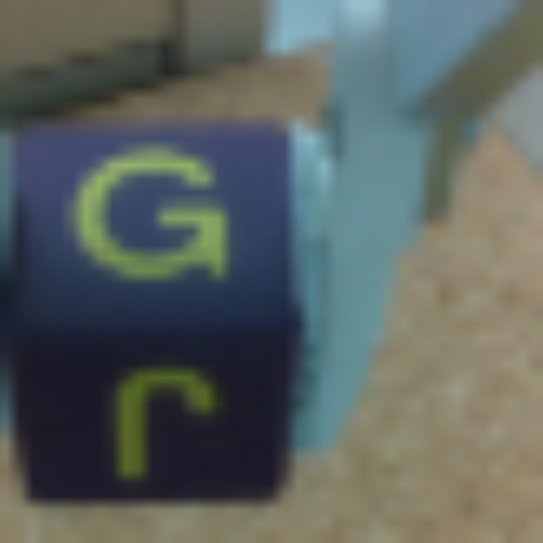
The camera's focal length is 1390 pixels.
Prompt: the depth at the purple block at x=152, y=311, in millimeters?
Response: That's 178 millimeters.

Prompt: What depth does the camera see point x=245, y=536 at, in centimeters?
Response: Roughly 37 centimeters from the viewpoint.

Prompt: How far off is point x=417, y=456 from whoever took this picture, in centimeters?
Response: Somewhere near 39 centimeters.

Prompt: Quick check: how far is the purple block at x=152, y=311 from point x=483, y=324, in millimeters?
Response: My estimate is 258 millimeters.

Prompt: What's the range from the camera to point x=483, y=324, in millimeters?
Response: 424 millimeters, roughly.

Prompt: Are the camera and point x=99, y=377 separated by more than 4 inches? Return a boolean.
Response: true

